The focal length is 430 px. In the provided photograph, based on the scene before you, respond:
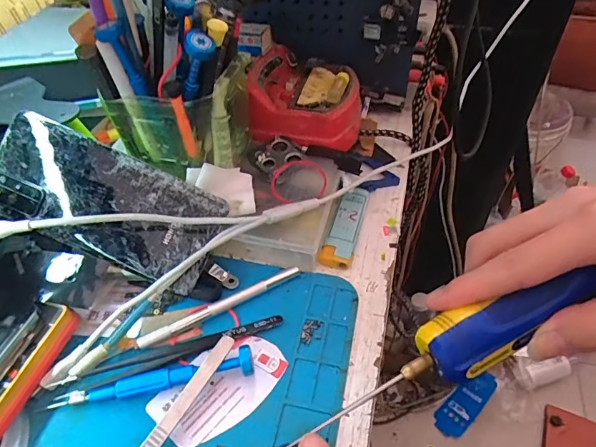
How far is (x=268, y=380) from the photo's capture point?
0.253m

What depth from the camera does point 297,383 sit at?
0.828 feet

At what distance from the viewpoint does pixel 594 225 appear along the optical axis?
211 mm

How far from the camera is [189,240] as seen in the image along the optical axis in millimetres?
290

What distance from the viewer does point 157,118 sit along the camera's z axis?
0.933 ft

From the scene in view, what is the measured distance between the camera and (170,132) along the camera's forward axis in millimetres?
291

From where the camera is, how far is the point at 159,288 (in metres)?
0.272

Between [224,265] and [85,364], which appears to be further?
[224,265]

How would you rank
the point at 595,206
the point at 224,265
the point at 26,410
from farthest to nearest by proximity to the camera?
the point at 224,265 > the point at 26,410 > the point at 595,206

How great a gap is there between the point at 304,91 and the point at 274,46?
0.189 ft

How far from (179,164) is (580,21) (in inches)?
69.72

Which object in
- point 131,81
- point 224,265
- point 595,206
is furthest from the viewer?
point 224,265

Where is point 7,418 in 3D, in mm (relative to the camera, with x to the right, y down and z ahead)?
(-156, 105, 233)

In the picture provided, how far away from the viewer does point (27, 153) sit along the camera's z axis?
0.945 feet

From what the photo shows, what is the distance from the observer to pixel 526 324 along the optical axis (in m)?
0.226

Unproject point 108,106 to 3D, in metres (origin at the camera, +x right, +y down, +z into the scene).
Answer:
(-0.125, -0.077, 0.286)

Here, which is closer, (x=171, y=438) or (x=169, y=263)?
(x=171, y=438)

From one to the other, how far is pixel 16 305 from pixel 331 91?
10.78 inches

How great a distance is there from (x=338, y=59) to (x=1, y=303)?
0.325m

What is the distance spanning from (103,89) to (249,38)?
0.141 meters

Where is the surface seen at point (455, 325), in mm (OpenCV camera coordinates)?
(82, 53, 226)

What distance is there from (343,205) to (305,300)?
0.284 ft

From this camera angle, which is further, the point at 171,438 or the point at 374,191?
the point at 374,191
